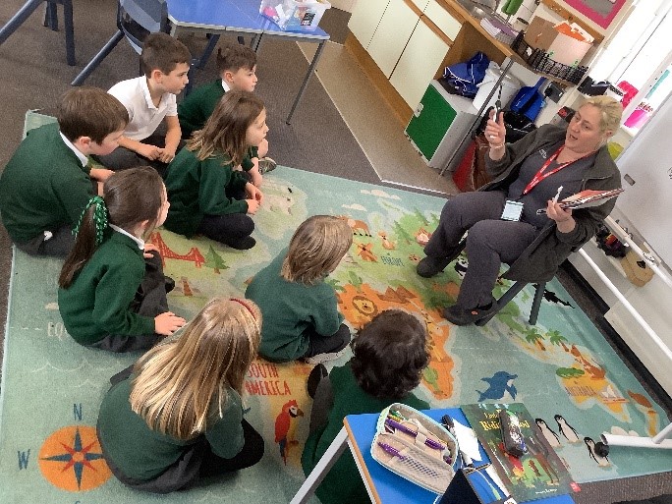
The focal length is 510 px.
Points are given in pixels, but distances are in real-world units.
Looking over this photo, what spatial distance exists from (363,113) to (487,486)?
143 inches

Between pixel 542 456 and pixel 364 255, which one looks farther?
pixel 364 255

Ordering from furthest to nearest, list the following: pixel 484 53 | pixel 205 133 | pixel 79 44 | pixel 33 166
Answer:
pixel 484 53
pixel 79 44
pixel 205 133
pixel 33 166

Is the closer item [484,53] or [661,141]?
[661,141]

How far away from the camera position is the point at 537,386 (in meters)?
2.72

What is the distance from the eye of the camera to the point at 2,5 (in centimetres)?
349

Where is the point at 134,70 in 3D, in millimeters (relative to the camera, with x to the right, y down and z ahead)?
(-1374, -1237, 3492)

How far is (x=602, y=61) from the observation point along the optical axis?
367 cm

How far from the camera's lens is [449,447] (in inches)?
52.3

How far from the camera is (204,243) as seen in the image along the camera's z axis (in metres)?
2.53

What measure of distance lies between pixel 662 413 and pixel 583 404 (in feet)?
2.12

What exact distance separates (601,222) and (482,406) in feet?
4.67

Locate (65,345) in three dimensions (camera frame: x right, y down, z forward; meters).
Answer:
(-0.98, 0.34, 1.86)

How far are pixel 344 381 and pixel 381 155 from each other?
8.80ft

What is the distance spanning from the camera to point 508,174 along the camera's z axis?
279cm

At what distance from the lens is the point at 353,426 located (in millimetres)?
1297

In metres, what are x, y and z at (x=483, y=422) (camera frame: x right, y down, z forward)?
(0.43, 0.50, 1.49)

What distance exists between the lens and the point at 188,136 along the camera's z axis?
2881 mm

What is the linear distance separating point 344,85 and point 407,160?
3.64 ft

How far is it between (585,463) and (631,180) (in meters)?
1.53

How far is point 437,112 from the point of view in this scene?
4.10 meters

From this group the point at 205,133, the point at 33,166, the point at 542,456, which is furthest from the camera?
the point at 205,133

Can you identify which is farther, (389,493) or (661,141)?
(661,141)
